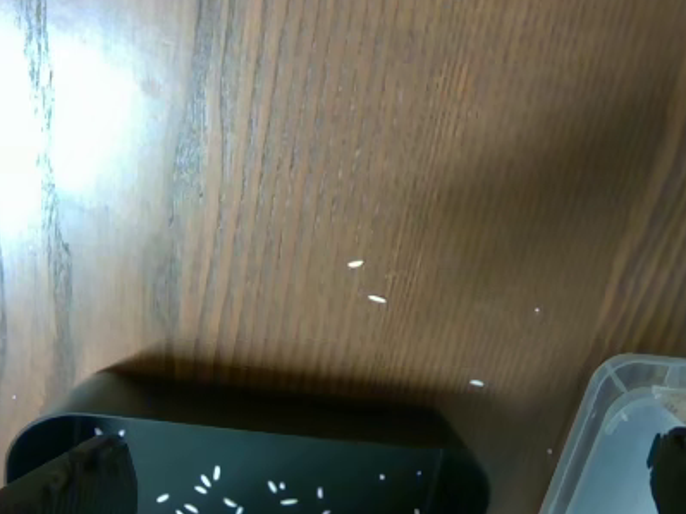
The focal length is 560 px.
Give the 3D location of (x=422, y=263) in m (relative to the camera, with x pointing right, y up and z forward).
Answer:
(0.035, -0.003, 0.242)

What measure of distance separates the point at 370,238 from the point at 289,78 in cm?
7.1

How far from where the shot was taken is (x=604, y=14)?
214mm

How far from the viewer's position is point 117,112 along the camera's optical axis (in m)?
0.216

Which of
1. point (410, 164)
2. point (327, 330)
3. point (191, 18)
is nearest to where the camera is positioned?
point (191, 18)

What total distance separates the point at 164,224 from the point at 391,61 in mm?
110

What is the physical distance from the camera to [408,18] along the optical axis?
0.210 meters

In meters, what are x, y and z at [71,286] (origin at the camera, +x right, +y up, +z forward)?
(-0.110, -0.012, 0.235)

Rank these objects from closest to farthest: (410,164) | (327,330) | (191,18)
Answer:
(191,18), (410,164), (327,330)

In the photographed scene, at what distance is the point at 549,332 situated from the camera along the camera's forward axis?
257mm

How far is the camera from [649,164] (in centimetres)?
23.4

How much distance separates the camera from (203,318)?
24.3 cm

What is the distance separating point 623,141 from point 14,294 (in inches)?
10.26

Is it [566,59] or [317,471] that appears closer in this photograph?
[566,59]

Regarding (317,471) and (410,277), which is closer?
(410,277)

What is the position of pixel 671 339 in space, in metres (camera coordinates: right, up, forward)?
(0.163, -0.041, 0.263)

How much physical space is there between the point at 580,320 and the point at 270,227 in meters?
0.150

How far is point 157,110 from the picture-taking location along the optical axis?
216 millimetres

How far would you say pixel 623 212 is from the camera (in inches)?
9.46

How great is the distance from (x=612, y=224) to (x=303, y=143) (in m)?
0.141

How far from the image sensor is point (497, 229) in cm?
23.9

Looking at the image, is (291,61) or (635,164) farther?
(635,164)

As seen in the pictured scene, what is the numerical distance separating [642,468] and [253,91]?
0.258m
